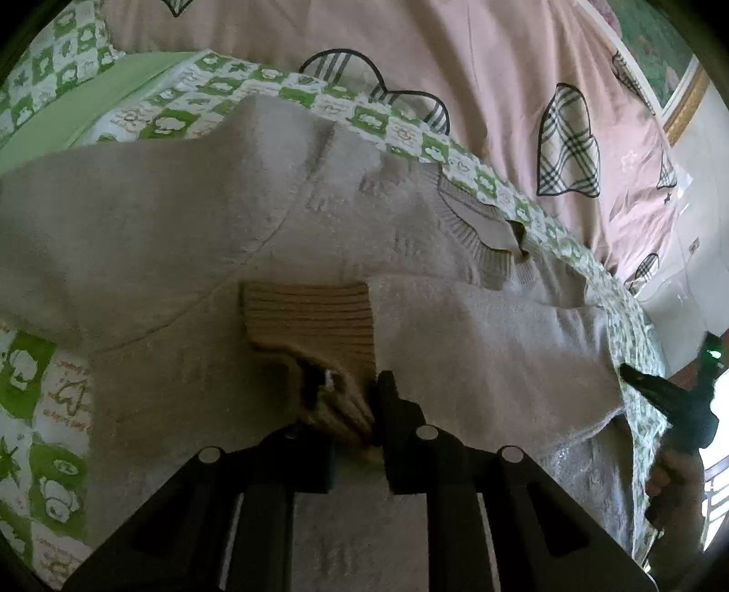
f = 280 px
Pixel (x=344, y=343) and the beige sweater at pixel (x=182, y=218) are 11.3cm apart.
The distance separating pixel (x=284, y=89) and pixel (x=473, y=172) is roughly 24.0cm.
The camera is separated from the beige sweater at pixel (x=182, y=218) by 13.0cm.
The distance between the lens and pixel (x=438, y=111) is 28.5cm.
